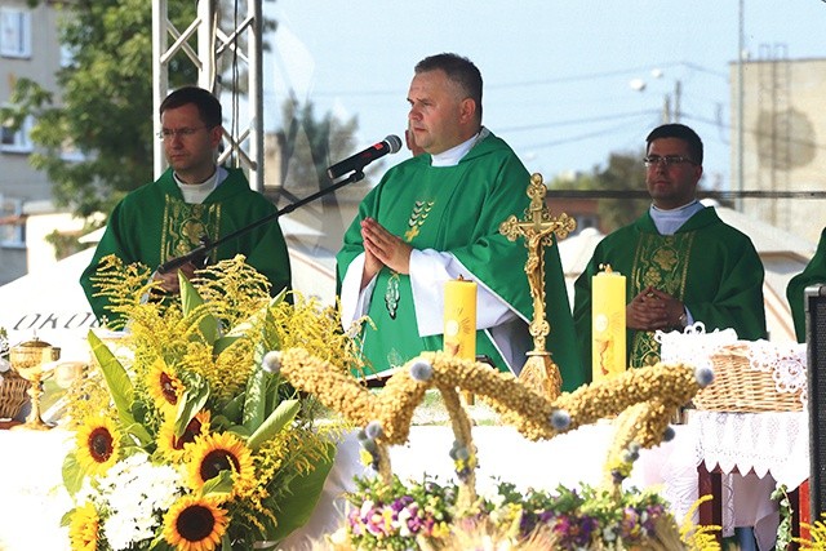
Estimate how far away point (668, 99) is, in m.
14.27
